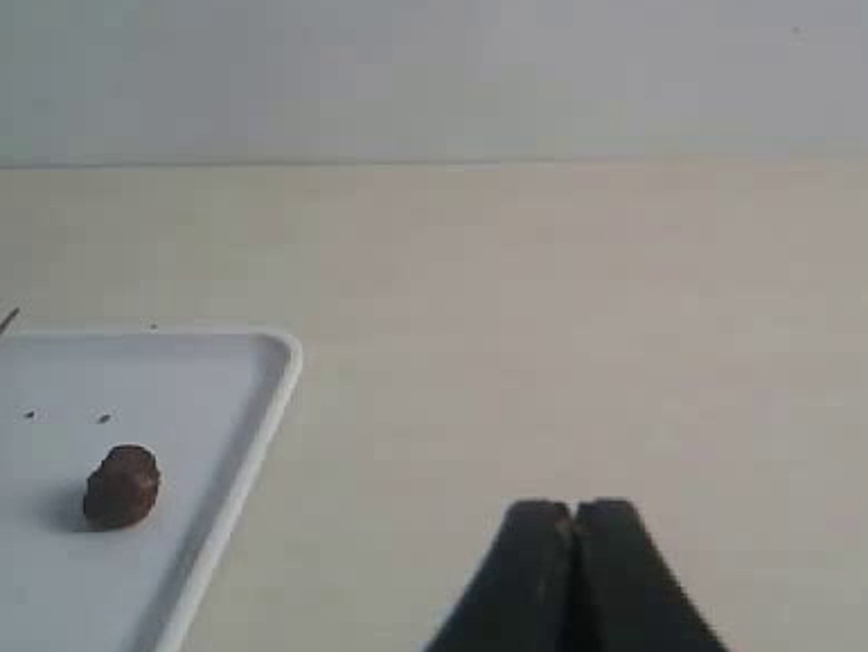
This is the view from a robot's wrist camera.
Prompt: How far away is the glossy white plastic tray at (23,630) from the hand's fingertips?
Response: Approximately 322 millimeters

